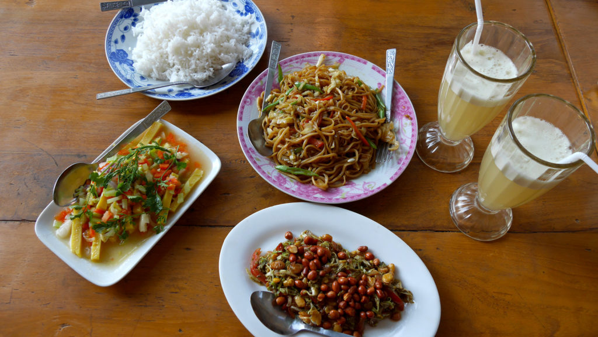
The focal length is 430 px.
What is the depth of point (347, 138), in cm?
53.3
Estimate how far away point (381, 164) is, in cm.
52.3
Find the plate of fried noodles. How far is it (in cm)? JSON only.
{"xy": [328, 127], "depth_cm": 53.0}
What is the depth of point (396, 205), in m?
0.514
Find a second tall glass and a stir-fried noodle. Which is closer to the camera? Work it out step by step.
Second tall glass: at (474, 92), depth ≈ 43.3 cm
Stir-fried noodle: at (325, 125), depth ≈ 54.4 cm
Depths: 43.3 < 54.4
Closer to the camera: second tall glass
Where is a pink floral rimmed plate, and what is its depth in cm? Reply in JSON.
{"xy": [353, 185], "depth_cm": 50.9}
